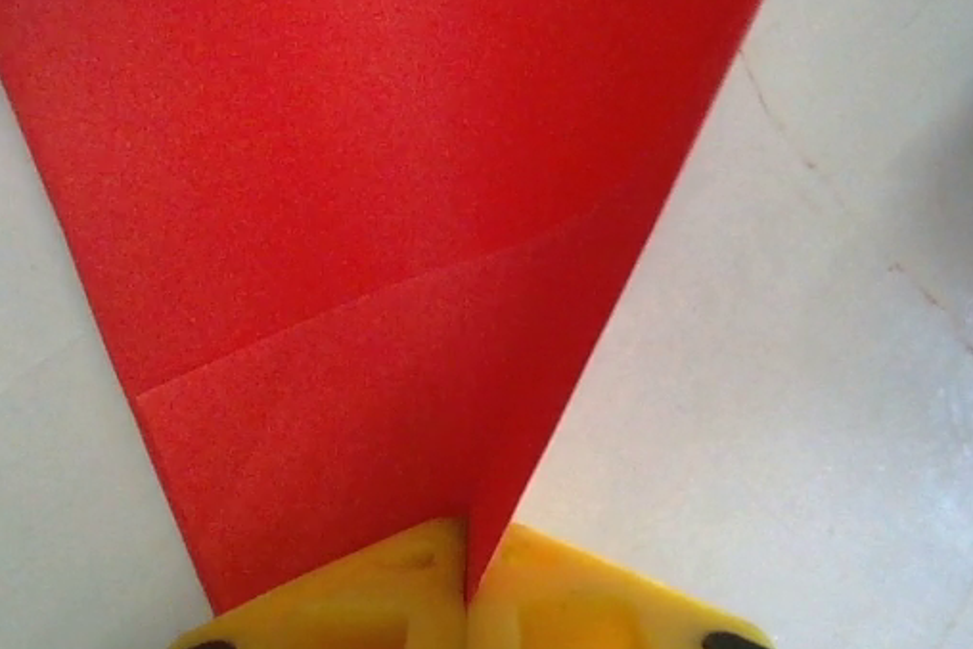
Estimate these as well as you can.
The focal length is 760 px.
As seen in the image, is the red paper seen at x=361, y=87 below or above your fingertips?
In the image, the red paper seen at x=361, y=87 is above the fingertips.
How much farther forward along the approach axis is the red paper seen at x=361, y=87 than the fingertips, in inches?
Looks like 0.9 in.
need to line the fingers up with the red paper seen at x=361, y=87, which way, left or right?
Left, I think.
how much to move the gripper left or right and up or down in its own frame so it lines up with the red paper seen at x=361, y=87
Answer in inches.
It's 0.5 in left and 2.1 in up.
